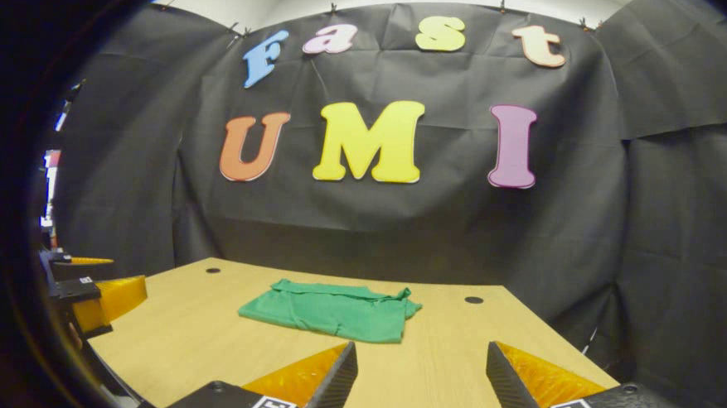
**How far apart are the spot at <422, 257> and the shirt at <328, 312> in real space, point to point?
(1) 35.8 cm
(2) 25.2 cm**
1

**Give the 3D distance separating the spot at <350, 116> and the spot at <391, 252>.
(1) 52.6 cm
(2) 234.4 cm
(3) 111.1 cm**
1

**What depth would a depth sensor at the camera report for the shirt at <328, 312>?
(1) 55.2 cm
(2) 104.9 cm**
1

**What's the distance to the spot at <398, 153> from the camera position?
(1) 45.0 cm
(2) 79.0 cm**
2

**Which is nearer in depth, the spot at <230, 195> or the spot at <422, 257>?
(1) the spot at <230, 195>
(2) the spot at <422, 257>**
2

**Please compare the spot at <520, 272> and the spot at <350, 116> and say which is nearer to the camera.
(1) the spot at <520, 272>
(2) the spot at <350, 116>**
1

